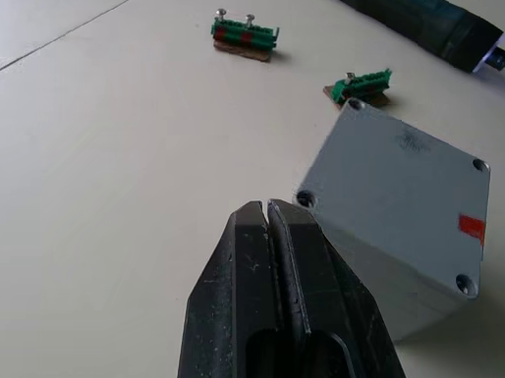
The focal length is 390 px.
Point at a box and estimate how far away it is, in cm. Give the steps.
Position in the image: (402, 214)
Opposite edges: (302, 183), (479, 270)
Apparent size = √((479 - 302)² + (270 - 183)²) = 197 px
True size ≈ 6.9 cm
Depth = focal length × true size / apparent size = 390 × 6.9 / 197 = 13.7 cm
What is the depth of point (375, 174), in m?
0.155
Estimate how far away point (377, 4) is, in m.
0.334
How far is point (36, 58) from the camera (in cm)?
25.1
